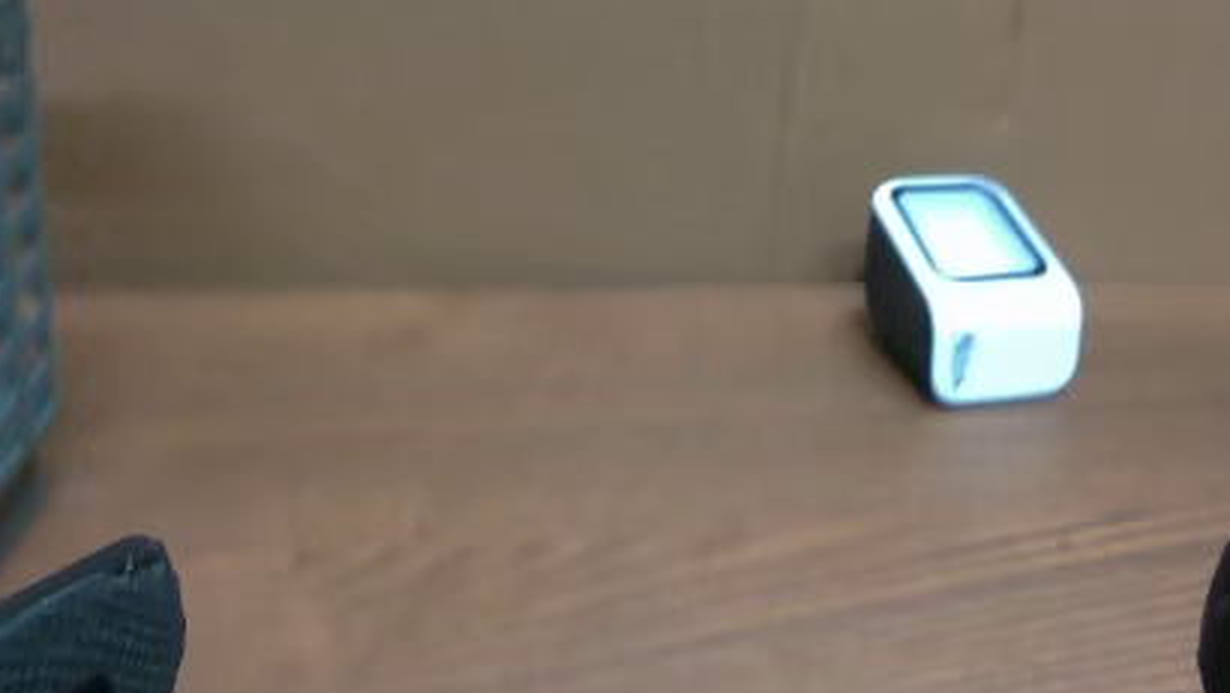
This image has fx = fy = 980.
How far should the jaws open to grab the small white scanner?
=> 11.7 cm
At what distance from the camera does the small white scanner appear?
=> 50.8 cm
